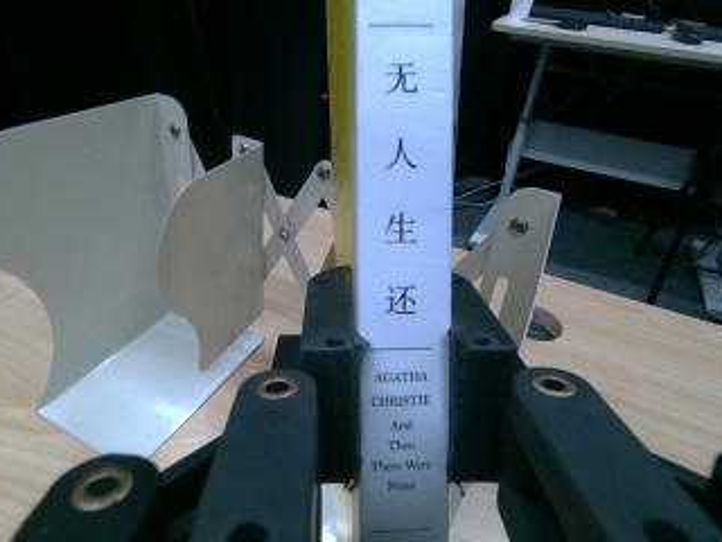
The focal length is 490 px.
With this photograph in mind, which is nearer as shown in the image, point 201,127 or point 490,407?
point 490,407

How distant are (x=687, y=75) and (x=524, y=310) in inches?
66.95

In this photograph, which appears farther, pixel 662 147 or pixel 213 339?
pixel 662 147

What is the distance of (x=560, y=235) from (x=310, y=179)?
179.1 centimetres

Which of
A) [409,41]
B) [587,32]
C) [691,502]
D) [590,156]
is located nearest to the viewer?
[691,502]

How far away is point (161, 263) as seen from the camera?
0.260 meters

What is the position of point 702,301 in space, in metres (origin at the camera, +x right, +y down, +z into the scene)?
(1.081, 0.097, 1.578)

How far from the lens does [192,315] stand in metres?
0.305

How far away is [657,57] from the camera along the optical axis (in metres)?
1.252

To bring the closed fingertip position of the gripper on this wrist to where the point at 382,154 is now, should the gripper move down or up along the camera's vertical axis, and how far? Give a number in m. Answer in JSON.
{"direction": "up", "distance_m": 0.024}

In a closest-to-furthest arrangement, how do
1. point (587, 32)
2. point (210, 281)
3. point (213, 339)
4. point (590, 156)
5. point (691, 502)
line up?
point (691, 502)
point (210, 281)
point (213, 339)
point (587, 32)
point (590, 156)

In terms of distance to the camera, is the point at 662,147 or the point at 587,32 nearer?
the point at 587,32

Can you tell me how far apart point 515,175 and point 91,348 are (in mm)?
1836

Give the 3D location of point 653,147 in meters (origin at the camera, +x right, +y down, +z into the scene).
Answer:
(0.994, -0.419, 1.693)

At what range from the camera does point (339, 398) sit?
0.076 meters

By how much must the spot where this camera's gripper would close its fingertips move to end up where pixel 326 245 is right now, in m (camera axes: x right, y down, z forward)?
(-0.041, -0.033, 0.385)

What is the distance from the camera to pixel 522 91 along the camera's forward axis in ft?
6.000

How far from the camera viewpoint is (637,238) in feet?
6.362

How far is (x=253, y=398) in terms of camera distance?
67 mm

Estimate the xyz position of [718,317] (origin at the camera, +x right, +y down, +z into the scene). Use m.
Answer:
(1.071, 0.139, 1.496)

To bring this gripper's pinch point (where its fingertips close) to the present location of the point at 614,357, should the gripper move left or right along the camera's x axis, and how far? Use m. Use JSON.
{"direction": "right", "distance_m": 0.199}

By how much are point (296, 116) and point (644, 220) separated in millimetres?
1451

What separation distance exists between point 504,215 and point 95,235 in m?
0.246

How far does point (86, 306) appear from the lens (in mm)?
314

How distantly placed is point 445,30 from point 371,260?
0.036m

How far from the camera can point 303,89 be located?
1.591 m

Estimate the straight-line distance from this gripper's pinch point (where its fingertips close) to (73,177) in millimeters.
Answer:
245
